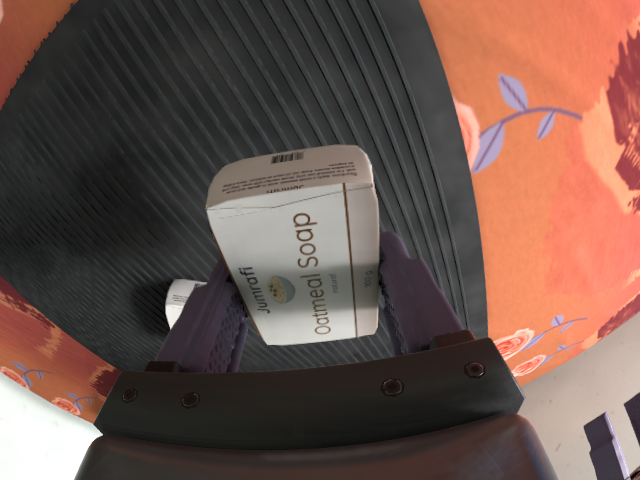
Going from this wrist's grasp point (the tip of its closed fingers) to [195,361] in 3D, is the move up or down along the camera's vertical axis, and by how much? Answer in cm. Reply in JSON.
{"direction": "down", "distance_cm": 2.3}

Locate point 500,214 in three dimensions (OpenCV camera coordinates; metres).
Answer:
(0.166, -0.023, 0.254)

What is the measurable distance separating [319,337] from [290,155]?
3.50 inches

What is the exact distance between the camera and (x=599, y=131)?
0.195m

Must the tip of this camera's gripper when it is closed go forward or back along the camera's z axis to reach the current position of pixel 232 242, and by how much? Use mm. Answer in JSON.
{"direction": "back", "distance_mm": 44}

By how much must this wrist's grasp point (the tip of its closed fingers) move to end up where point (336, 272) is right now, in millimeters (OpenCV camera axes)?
(11, -1, -32)

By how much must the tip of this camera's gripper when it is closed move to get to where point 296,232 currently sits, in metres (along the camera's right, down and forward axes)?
(-0.003, -0.016, -0.045)

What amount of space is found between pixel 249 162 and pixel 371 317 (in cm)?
8.8

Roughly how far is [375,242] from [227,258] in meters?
0.055

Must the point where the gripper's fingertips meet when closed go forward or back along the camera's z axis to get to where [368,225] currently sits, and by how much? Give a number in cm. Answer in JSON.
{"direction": "back", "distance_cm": 4.6}

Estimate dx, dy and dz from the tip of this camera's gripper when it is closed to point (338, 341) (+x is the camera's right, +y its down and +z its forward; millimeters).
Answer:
(27, 107, 203)

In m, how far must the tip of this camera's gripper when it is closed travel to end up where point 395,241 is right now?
0.044

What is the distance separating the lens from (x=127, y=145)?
19.0 centimetres

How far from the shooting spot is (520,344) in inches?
16.96

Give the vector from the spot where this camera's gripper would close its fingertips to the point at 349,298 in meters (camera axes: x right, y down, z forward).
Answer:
(0.017, 0.012, -0.021)

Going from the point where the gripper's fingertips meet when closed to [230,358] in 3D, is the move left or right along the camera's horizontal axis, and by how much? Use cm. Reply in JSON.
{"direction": "left", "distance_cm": 3.0}

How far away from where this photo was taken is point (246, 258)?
11.4cm

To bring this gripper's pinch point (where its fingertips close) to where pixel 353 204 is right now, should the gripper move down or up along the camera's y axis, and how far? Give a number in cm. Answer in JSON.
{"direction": "up", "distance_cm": 2.5}

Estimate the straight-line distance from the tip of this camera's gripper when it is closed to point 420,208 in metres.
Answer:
0.128

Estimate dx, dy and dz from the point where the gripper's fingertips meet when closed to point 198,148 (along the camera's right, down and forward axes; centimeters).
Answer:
(-7.9, -7.6, 4.4)
